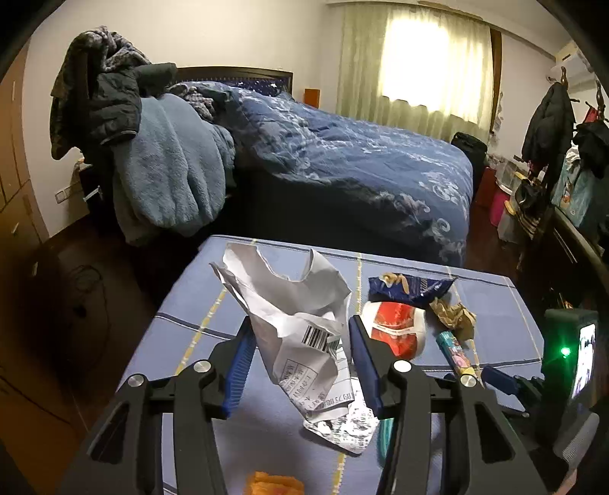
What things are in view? A table with crumpled paper and wrappers, a bed, a chair piled with clothes, a curtained window, hanging jackets and a black gripper are in view.
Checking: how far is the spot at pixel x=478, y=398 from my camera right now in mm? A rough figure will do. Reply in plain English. From the viewpoint of this photo, the spot at pixel x=478, y=398 is 48 mm away.
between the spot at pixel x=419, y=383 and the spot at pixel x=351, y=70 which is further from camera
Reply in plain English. Of the two, the spot at pixel x=419, y=383 and the spot at pixel x=351, y=70, the farther is the spot at pixel x=351, y=70.
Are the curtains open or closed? Closed, with light shining through
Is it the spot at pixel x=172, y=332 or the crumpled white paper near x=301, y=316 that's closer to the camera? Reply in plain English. In the depth comparison of the spot at pixel x=172, y=332 and the crumpled white paper near x=301, y=316, the closer one is the crumpled white paper near x=301, y=316.
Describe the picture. A black gripper holds crumpled white paper over a cloth-covered table with wrappers on it, in a bedroom with a blue patterned bed and clothes piled up beside it.
